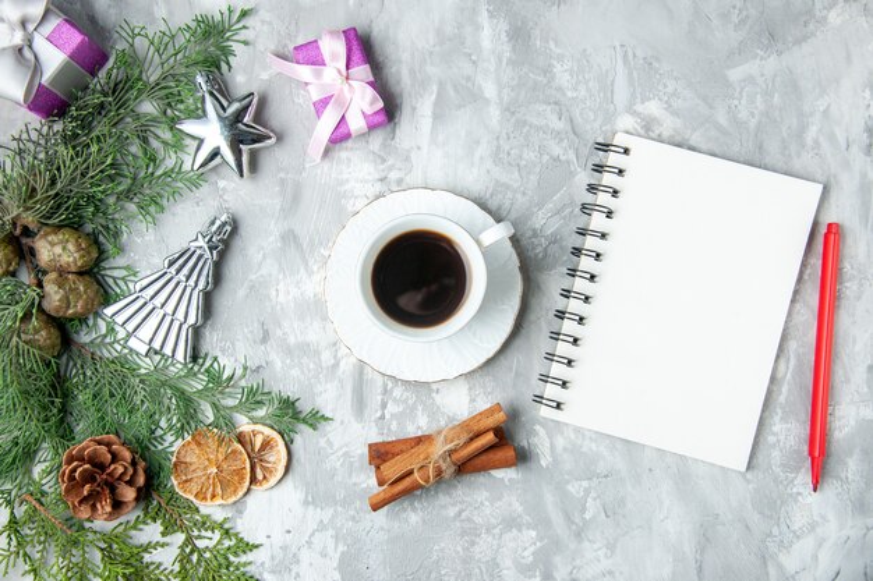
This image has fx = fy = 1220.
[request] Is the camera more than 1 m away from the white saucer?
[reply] no
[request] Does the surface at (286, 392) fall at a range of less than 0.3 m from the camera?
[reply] no
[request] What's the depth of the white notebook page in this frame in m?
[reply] about 0.759 m
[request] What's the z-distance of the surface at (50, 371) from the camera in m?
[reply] about 0.762 m
